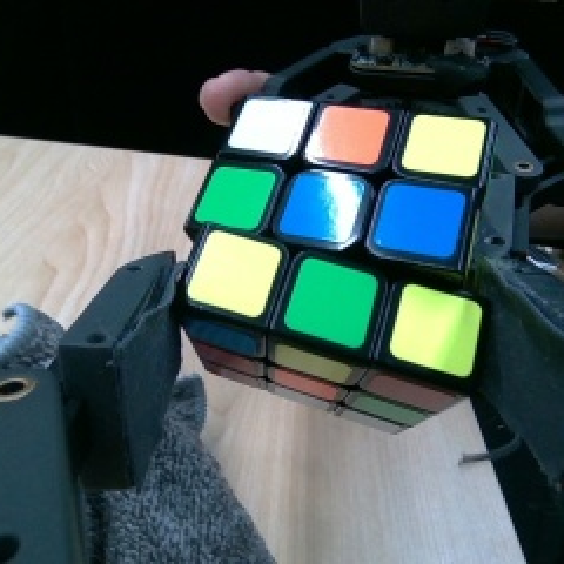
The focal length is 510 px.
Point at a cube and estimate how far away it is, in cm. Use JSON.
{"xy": [337, 236], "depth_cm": 10.8}
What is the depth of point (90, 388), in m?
0.07
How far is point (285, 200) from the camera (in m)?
0.11
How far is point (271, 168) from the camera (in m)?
0.12
